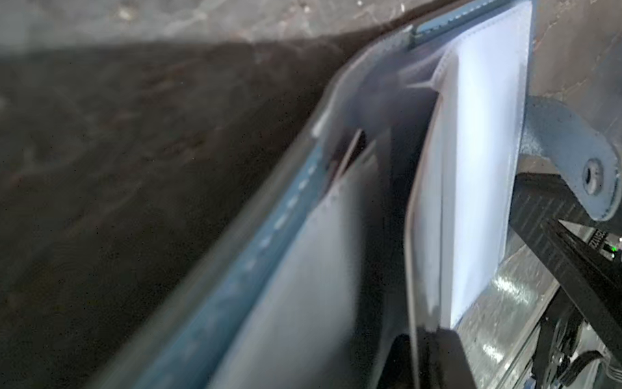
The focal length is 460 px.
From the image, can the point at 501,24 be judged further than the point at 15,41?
Yes

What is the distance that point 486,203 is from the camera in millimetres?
136

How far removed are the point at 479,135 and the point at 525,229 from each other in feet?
0.21

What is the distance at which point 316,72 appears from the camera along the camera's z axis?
8.1cm

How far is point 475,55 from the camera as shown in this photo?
0.332ft

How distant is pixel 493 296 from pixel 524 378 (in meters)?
0.14

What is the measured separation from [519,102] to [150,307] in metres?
0.11

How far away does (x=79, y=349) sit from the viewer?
0.242 ft

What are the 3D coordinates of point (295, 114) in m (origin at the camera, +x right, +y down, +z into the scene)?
(-0.002, -0.013, 0.082)

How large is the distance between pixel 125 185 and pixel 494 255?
5.10 inches

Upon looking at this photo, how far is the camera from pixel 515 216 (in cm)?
16.2

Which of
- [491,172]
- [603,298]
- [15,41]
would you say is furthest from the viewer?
[603,298]

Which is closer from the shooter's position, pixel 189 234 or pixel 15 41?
pixel 15 41

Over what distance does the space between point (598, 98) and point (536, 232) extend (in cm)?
12.3

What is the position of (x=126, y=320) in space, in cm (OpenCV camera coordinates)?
(-2.4, 1.5, 7.6)

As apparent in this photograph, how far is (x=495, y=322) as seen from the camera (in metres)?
0.21

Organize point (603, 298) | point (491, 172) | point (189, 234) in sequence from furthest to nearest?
1. point (603, 298)
2. point (491, 172)
3. point (189, 234)

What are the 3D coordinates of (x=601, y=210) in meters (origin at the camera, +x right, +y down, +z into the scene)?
(0.081, 0.005, 0.117)

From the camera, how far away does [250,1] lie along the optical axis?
0.07m

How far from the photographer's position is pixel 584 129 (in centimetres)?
12.1

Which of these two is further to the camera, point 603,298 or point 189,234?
point 603,298

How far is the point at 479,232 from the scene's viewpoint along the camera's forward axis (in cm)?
13.9

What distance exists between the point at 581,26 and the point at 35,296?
0.19m
